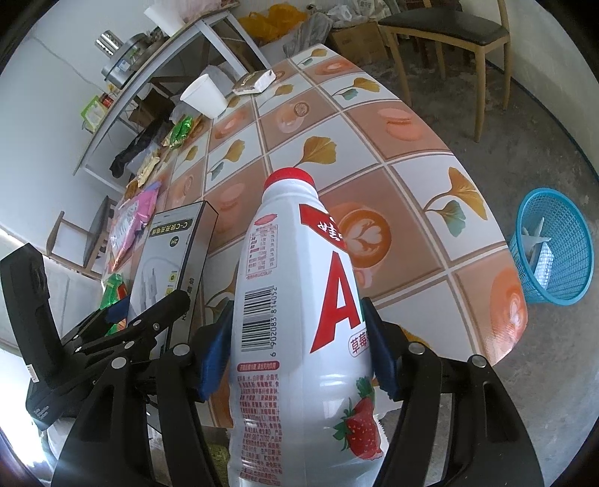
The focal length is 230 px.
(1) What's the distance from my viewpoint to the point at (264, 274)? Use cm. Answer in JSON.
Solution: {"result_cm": 9.5}
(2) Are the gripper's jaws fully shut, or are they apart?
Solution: Apart, around a bottle
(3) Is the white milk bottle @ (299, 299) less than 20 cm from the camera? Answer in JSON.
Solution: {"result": true}
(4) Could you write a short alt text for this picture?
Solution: A black gripper holds a bottle in front of a cluttered table with a patterned cloth.
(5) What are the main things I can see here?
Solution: Gripper, bottle, table, box, cup, snack packets, chairs, blue basket
